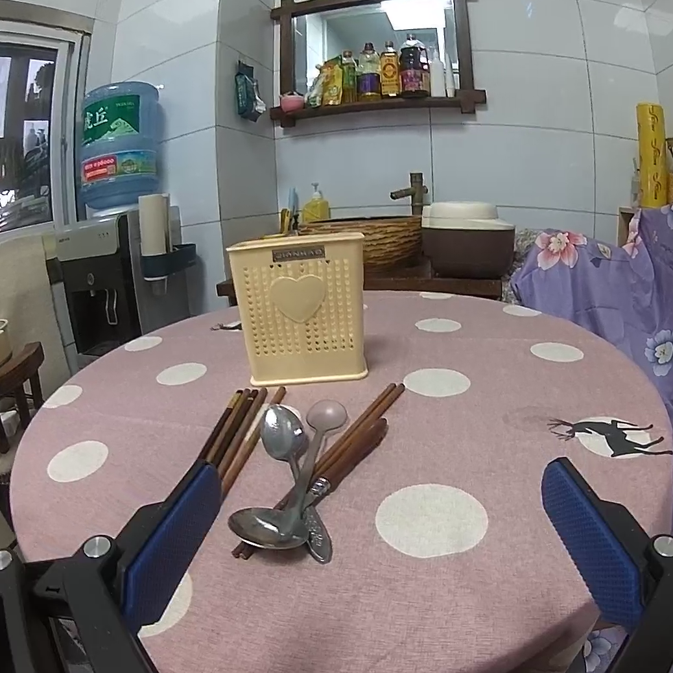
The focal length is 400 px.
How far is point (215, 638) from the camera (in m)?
0.15
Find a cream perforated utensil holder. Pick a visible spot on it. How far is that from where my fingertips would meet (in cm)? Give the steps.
Where the fingertips would meet: pixel (384, 458), depth ~ 12.9 cm
Cream perforated utensil holder: pixel (299, 288), depth ~ 39.4 cm
Ahead = object depth - fingertip depth = 39.4 - 12.9 = 26.5 cm
Right of the fingertips ~ -8.3 cm
Down from the fingertips ~ -9.7 cm
Distance = sqrt(ahead**2 + right**2 + down**2) = sqrt(26.5**2 + (-8.3)**2 + (-9.7)**2) = 29.4 cm
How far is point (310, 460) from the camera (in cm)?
29.0
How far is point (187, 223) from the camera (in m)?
1.10
